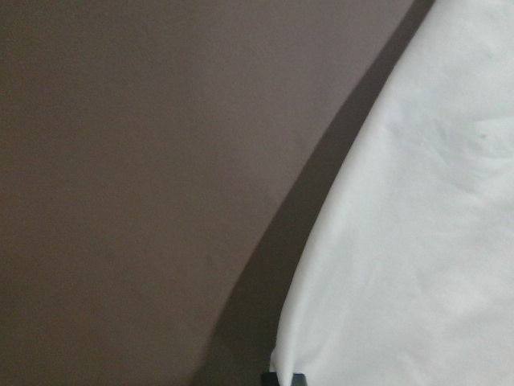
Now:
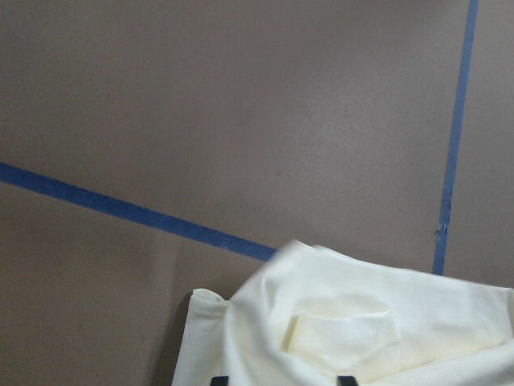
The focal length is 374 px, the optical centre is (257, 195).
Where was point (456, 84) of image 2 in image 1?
out of view
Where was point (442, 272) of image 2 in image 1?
out of view
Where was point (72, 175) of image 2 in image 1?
out of view
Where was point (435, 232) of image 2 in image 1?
out of view
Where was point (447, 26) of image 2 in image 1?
out of view
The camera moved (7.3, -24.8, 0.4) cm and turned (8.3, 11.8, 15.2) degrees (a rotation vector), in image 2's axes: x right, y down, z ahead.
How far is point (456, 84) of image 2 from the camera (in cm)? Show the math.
In image 1: out of view, so can't triangulate
Depth ≈ 32.2 cm
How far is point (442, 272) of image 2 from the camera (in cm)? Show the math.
In image 1: out of view, so can't triangulate
Depth ≈ 28.3 cm
